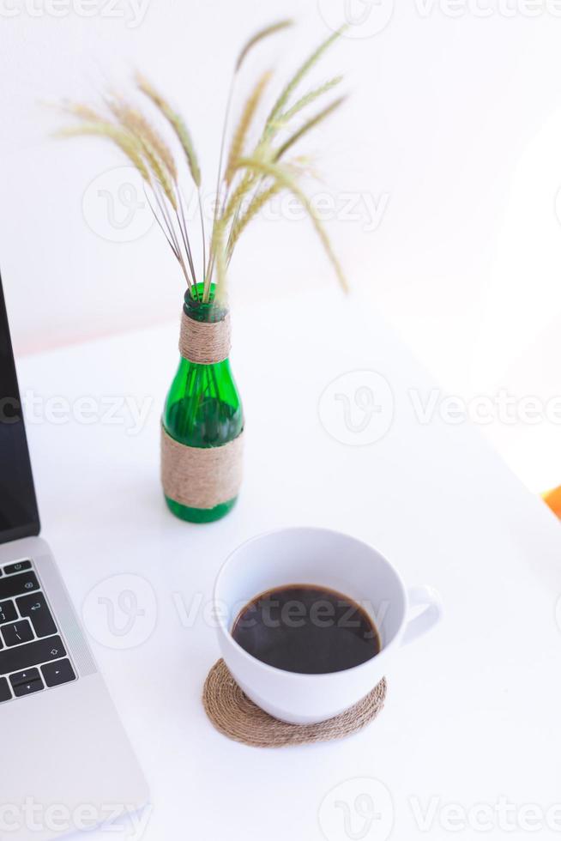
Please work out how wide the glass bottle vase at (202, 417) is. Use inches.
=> 2.2 in
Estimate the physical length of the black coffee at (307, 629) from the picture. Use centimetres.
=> 9.3 cm
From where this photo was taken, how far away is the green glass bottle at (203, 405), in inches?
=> 36.3 in
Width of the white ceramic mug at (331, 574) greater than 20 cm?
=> no
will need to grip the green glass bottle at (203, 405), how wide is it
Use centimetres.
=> 5.3 cm
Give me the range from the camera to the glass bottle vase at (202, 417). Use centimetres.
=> 92.2 cm
